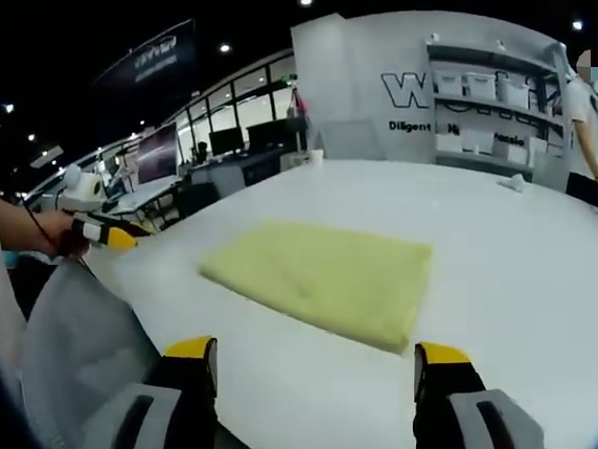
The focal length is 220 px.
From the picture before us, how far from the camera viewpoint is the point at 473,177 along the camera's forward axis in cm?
70.3

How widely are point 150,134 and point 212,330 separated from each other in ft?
3.108

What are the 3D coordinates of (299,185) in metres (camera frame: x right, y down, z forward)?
(0.001, -0.144, 0.819)

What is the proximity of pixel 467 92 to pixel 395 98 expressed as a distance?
99.2 centimetres

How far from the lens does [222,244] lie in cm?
48.3

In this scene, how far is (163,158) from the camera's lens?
75.6 centimetres

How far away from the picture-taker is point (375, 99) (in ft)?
7.605

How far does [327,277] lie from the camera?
318mm

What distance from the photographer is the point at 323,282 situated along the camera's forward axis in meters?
0.310

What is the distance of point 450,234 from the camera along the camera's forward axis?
36.1cm

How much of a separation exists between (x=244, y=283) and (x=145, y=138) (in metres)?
0.923

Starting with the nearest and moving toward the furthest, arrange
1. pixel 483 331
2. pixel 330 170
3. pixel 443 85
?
pixel 483 331
pixel 330 170
pixel 443 85

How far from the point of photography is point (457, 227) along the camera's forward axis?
0.379 meters

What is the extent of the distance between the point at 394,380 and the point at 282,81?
4260 millimetres

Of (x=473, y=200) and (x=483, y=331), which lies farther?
(x=473, y=200)

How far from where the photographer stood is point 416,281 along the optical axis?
10.48 inches

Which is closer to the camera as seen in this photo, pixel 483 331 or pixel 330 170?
pixel 483 331

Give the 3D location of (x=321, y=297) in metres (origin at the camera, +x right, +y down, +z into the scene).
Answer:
(0.030, 0.097, 0.283)

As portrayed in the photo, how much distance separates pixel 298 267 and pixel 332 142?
3.768 feet

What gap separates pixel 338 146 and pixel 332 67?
1.775m

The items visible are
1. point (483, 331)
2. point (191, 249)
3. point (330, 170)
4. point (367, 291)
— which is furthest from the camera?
point (330, 170)

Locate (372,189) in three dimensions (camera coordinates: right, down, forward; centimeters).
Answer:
(22.8, -11.0, 65.8)

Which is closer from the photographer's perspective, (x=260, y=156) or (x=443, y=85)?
(x=443, y=85)
